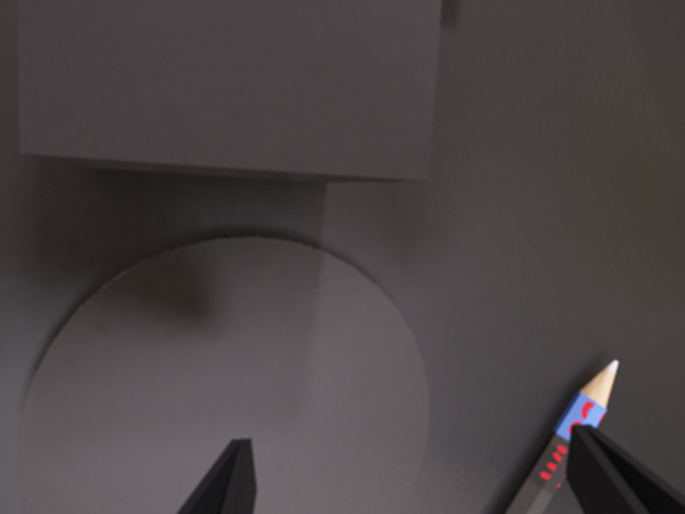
Measured from the camera, is the surface at (x=676, y=173) farther than the surface at (x=352, y=466)? (yes/no)
Answer: yes
How far away from the viewer does the coaster near (x=222, y=378) sit?
Answer: 12.6 centimeters
Estimate how far from the lens the surface at (x=76, y=279) is.
Answer: 11.8 centimeters
How far is it from the surface at (x=352, y=466) over to the surface at (x=238, y=420)?
Answer: 3.2 centimeters
What's the camera depth reading for the surface at (x=151, y=254)?
Answer: 12.2 centimeters
Distance of the surface at (x=143, y=366) from the lens?
Answer: 12.1 centimeters
